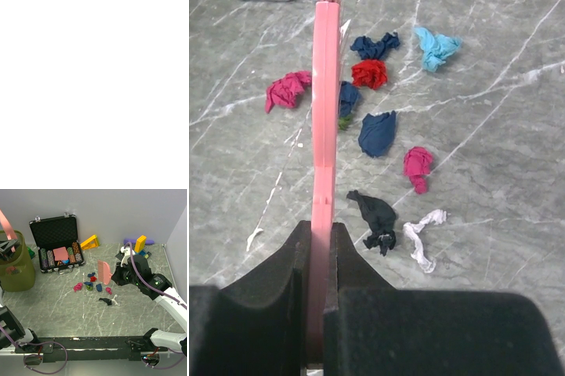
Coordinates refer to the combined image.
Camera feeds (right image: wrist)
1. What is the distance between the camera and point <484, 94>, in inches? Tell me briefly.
The distance between the lens and point <484, 94> is 16.1 inches.
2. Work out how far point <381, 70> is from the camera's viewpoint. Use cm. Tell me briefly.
The camera is separated from point <381, 70> by 40.5 centimeters.
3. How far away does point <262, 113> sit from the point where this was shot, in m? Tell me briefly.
The camera sees point <262, 113> at a depth of 0.444 meters.
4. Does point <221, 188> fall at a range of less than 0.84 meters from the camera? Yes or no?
yes
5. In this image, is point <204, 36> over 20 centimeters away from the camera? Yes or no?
yes
